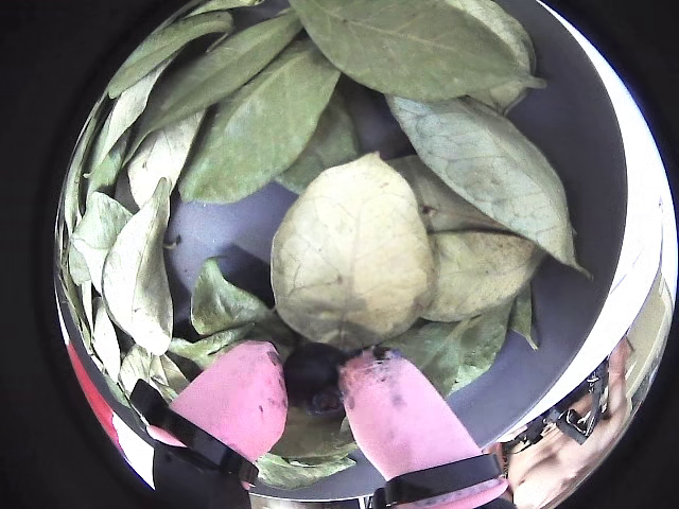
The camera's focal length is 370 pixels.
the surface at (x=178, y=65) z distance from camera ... 10.4 centimeters
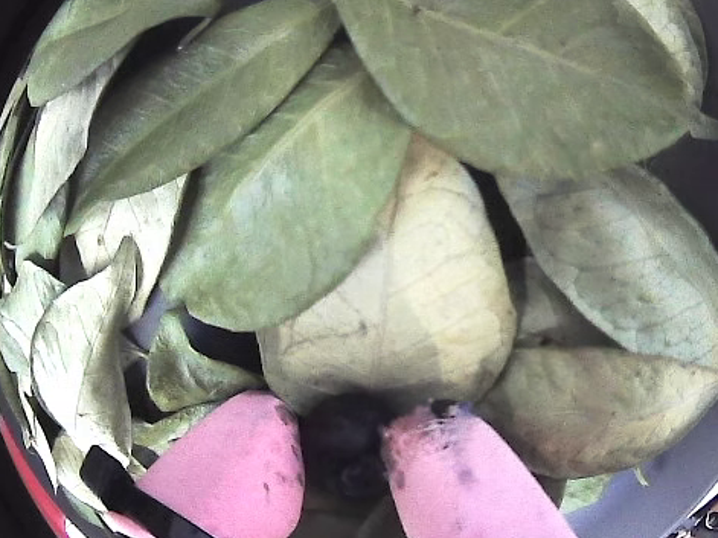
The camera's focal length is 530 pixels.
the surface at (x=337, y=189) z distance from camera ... 10.0 centimeters
